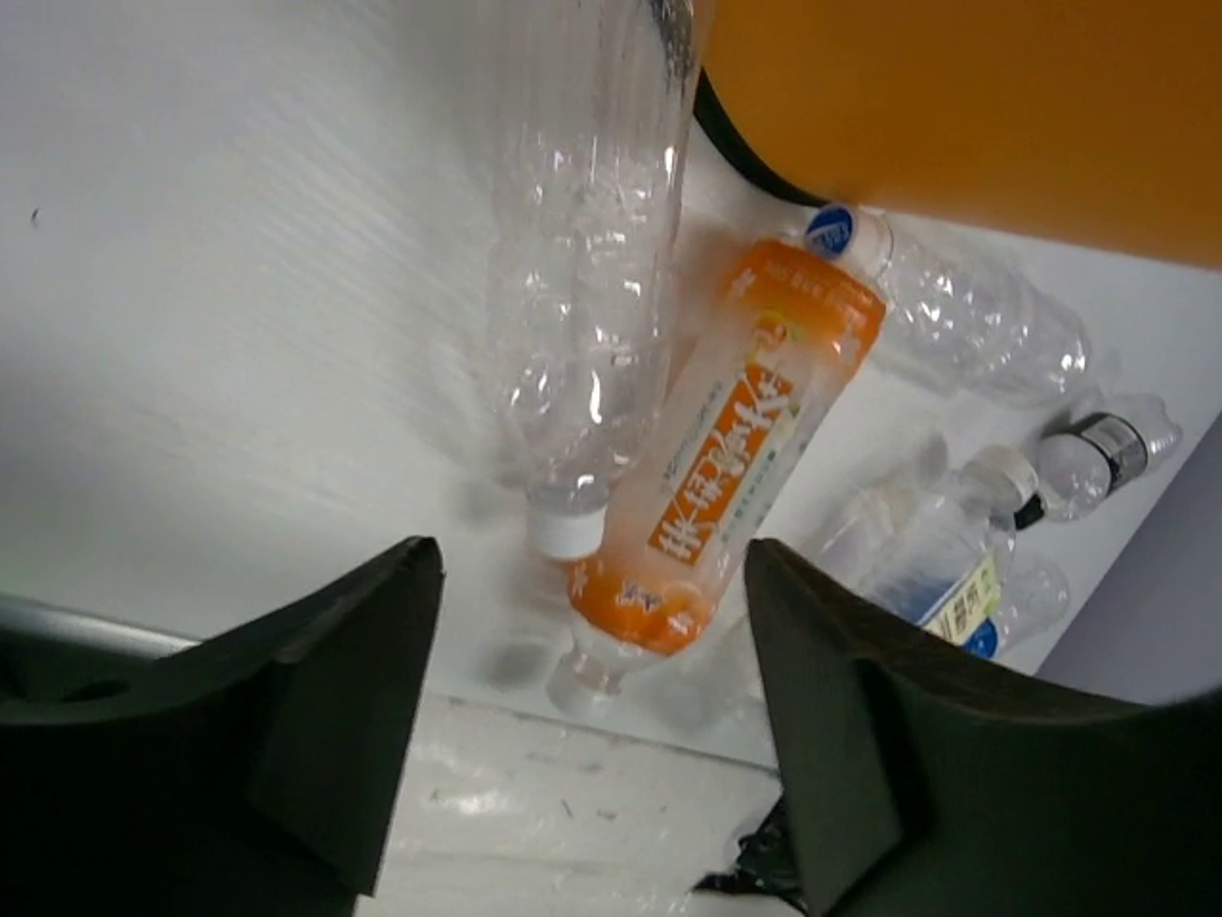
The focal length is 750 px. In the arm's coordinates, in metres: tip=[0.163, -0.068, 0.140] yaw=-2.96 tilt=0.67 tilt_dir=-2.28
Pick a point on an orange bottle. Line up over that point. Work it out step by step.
Orange bottle: at (749, 455)
Going straight down, the gripper lands at: (383, 352)
Gap right in the picture ~ 0.121 m
Gap up in the picture ~ -0.049 m
Picture right, in the arm's axes = (cos(yaw), sin(yaw)) = (cos(-2.96), sin(-2.96)) = (-0.984, -0.181)
Picture up, in the arm's axes = (-sin(yaw), cos(yaw)) = (0.181, -0.984)
Move = gap right * picture right + gap up * picture up = 0.121 * (-0.984, -0.181) + (-0.049) * (0.181, -0.984) = (-0.128, 0.026) m
Target = tip + move = (0.163, -0.068) + (-0.128, 0.026) = (0.035, -0.042) m
Length of the move = sqrt((-0.128)**2 + 0.026**2) = 0.131 m
Lined up to begin with (within 0.02 m)? 0.131 >= 0.02, so no
